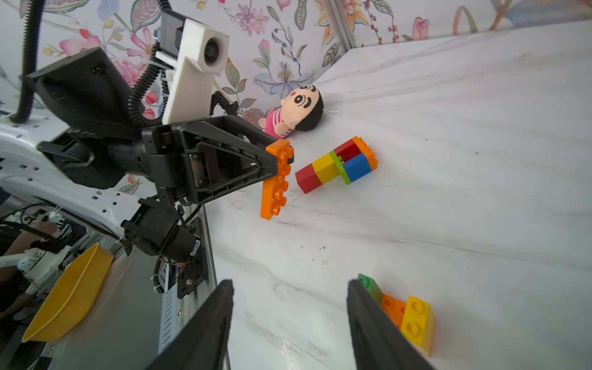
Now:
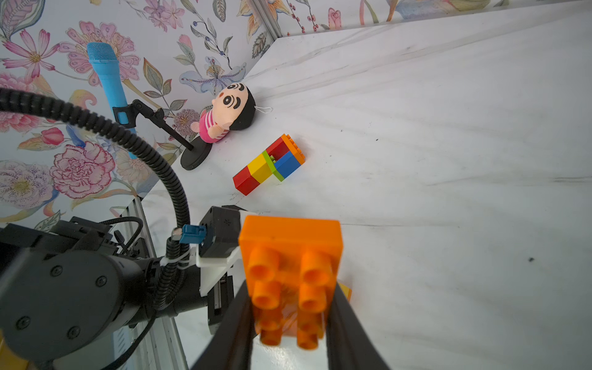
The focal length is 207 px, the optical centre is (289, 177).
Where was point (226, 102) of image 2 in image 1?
[297, 100]
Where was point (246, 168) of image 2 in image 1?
[310, 166]
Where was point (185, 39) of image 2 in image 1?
[265, 44]
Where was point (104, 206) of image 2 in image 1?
hidden
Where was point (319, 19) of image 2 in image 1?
[401, 29]
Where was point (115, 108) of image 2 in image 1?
hidden
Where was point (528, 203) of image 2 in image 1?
out of view
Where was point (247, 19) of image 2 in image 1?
[324, 29]
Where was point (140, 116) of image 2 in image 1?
[218, 106]
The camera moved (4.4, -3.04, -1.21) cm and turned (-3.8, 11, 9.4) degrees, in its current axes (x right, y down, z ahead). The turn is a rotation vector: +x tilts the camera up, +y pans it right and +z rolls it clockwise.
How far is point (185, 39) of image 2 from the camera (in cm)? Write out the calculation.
In image 1: (265, 44)
Lens distortion: small, but non-square pixels can throw off triangulation
Estimated depth ≈ 63.9 cm
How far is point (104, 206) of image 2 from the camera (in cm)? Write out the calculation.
In image 1: hidden, so can't triangulate
Estimated depth ≈ 64.8 cm
